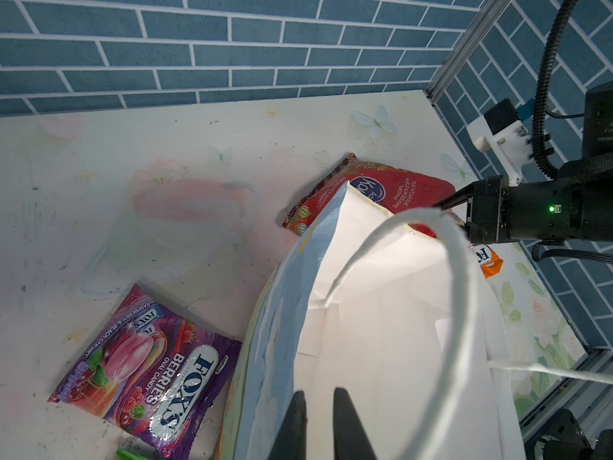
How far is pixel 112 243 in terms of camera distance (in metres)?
0.378

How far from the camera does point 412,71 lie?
2.295ft

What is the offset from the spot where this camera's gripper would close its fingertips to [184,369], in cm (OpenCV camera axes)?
(-15.0, 9.9, 21.8)

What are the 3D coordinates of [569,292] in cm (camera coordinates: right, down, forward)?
(62.2, 13.7, 56.8)

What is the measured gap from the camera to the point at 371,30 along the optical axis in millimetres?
553

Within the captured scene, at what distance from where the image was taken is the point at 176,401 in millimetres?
294

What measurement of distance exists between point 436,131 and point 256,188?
51.0 centimetres

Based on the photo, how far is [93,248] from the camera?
0.369m

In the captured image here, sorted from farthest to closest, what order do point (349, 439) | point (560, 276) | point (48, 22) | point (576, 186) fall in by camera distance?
point (560, 276) > point (48, 22) > point (576, 186) > point (349, 439)

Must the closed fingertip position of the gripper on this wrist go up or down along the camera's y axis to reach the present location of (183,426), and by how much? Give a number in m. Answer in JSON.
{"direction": "down", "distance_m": 0.155}

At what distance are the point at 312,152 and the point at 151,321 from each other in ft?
1.281

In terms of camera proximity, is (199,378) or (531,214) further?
(199,378)

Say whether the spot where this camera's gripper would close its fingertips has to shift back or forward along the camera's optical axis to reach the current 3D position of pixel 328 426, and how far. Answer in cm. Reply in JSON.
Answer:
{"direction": "forward", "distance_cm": 15.9}

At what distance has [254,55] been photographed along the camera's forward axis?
510mm

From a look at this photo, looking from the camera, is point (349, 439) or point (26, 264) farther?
point (26, 264)

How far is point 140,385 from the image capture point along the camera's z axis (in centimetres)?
28.7

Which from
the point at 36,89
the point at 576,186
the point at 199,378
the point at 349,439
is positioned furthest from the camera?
the point at 36,89

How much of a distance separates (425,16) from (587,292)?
2.185 feet

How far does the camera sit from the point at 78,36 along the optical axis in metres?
0.397

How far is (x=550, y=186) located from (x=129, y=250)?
511mm

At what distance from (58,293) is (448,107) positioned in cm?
94.3

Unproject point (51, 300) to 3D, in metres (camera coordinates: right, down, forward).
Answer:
(-0.319, 0.083, 0.332)

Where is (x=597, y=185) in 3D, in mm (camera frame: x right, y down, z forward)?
(255, -36, 218)

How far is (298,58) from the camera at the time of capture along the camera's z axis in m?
0.546

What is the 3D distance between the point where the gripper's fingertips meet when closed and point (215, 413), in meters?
0.301

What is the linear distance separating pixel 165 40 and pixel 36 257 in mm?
346
